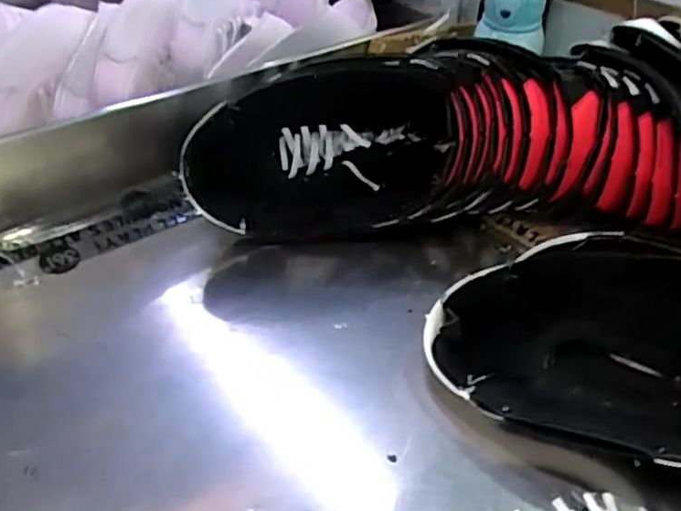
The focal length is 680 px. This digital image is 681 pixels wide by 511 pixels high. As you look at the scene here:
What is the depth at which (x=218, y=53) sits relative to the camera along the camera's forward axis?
77.0 cm

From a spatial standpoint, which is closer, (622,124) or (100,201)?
(622,124)

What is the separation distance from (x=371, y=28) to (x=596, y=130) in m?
0.390

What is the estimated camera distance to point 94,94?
0.698m

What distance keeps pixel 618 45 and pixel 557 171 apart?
0.510 ft

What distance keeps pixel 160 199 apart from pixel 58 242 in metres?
0.103

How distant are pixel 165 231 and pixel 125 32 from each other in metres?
0.261

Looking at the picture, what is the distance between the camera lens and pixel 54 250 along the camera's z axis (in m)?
0.629

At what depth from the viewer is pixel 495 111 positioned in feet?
1.892

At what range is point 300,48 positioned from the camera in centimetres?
72.7

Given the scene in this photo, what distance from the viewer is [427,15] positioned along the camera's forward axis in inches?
33.25

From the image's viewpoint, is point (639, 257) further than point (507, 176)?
No

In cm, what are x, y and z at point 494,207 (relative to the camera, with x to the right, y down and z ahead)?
(14.6, -4.5, 64.3)

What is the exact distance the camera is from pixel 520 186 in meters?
0.615

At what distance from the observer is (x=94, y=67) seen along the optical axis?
2.349 feet

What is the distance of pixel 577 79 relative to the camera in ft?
2.074

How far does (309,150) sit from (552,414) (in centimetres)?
33.7

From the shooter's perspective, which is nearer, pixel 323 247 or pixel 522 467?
pixel 522 467

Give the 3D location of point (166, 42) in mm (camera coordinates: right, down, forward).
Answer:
(-195, -241, 770)

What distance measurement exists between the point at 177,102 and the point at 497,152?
308mm

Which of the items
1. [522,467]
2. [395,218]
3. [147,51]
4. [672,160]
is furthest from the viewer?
[147,51]

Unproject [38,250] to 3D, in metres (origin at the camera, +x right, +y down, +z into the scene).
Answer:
(-0.273, -0.005, 0.627)

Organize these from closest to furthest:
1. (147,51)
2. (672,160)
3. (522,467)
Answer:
(522,467), (672,160), (147,51)
